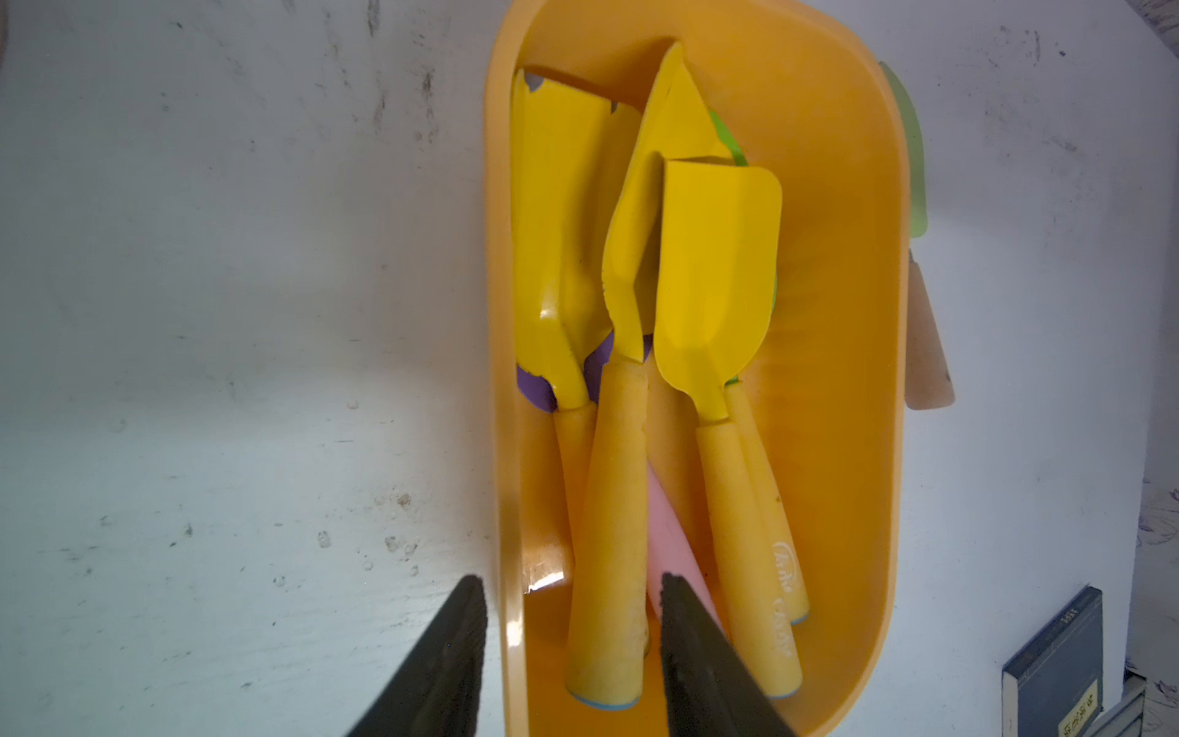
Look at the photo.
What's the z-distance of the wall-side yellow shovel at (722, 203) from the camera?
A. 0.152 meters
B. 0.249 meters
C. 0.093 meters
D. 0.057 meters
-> A
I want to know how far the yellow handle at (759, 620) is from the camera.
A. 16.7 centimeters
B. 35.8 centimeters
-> A
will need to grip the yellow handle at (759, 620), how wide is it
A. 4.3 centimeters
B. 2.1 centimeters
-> B
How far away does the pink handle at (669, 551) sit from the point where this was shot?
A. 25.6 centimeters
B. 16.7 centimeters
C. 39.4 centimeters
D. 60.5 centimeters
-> B
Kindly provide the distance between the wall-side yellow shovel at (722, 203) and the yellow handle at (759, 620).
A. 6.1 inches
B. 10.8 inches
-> A
